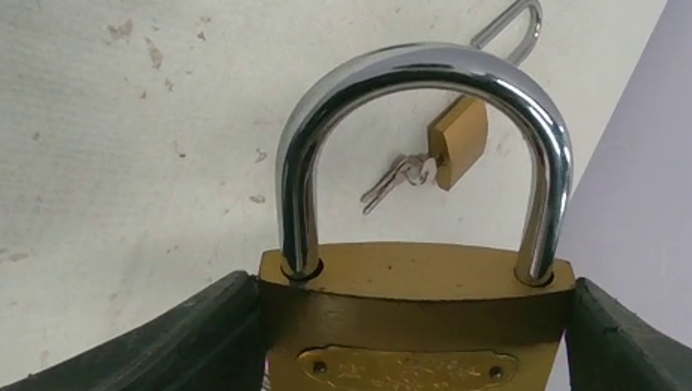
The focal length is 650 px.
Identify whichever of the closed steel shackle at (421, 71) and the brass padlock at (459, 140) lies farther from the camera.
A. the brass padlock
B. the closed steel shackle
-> A. the brass padlock
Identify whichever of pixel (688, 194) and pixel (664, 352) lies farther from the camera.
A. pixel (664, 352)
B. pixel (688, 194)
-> B. pixel (688, 194)
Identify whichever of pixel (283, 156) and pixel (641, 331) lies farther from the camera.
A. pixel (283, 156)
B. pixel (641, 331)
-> A. pixel (283, 156)
